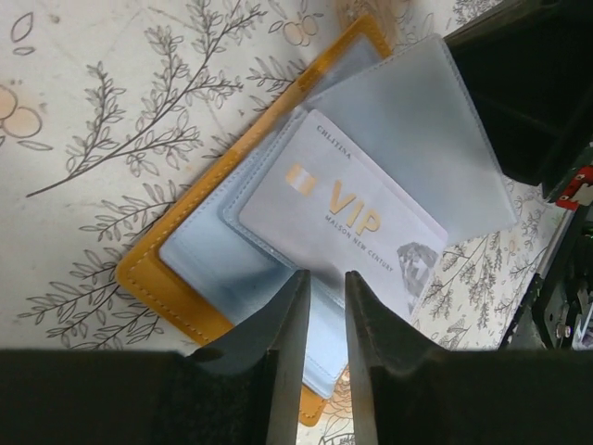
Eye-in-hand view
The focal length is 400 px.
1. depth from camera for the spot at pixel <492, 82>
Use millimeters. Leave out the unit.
142
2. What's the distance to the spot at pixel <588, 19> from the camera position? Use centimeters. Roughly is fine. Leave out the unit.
11
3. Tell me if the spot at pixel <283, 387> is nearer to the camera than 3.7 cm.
No
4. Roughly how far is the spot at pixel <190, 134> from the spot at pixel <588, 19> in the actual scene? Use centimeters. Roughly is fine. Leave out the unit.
13
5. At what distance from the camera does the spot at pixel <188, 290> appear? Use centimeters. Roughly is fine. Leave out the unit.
14
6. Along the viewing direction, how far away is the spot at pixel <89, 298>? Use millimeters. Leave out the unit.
124
